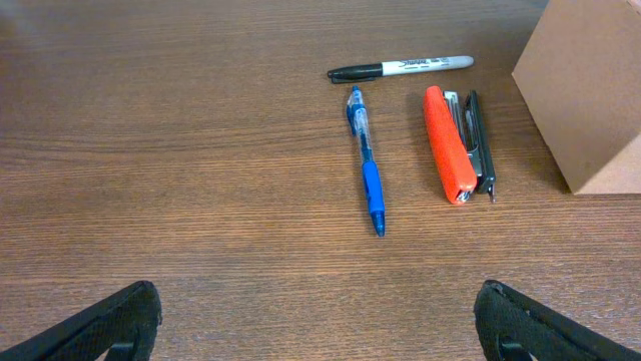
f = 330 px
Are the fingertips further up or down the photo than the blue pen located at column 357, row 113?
down
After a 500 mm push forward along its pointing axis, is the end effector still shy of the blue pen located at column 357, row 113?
no
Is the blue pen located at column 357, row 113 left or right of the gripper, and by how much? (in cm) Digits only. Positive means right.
+3.0
